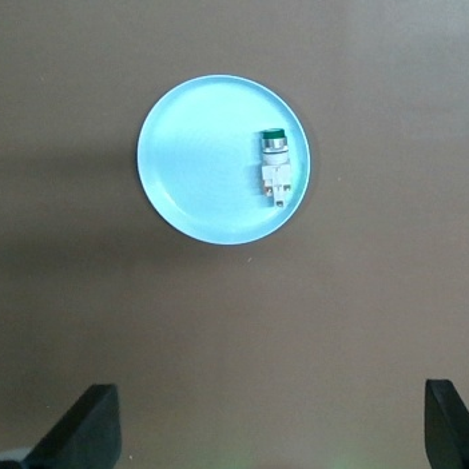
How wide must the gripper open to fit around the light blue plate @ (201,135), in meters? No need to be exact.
Maybe 0.18 meters.
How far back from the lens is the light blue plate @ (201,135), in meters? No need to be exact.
I'd say 0.56 meters.
